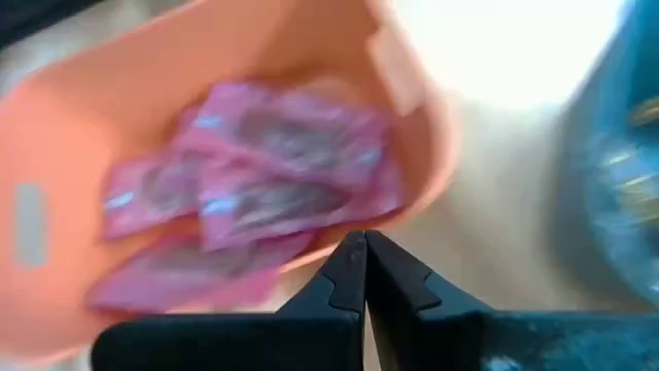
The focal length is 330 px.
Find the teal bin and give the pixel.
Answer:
(618, 176)

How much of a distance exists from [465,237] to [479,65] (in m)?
0.113

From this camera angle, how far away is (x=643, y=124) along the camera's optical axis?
0.180 metres

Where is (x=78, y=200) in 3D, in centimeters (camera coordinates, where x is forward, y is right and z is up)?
(19.9, -15.5, -0.9)

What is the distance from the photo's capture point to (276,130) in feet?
0.641

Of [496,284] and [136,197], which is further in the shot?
[136,197]

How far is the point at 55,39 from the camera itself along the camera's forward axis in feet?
0.955

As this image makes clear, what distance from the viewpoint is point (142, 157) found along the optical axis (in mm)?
222

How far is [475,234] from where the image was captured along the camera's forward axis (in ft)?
0.610

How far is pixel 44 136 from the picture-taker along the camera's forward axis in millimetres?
192

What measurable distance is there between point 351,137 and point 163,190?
0.384 ft

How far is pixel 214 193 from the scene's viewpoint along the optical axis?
0.187 m

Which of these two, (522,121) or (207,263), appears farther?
(522,121)

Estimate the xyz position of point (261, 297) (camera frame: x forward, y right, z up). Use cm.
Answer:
(16.7, -3.8, -5.6)

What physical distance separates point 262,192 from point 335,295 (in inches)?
5.06

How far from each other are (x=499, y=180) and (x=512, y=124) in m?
0.038

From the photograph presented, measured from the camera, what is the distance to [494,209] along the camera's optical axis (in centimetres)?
18.8

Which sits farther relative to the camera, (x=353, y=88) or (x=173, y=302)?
(x=353, y=88)
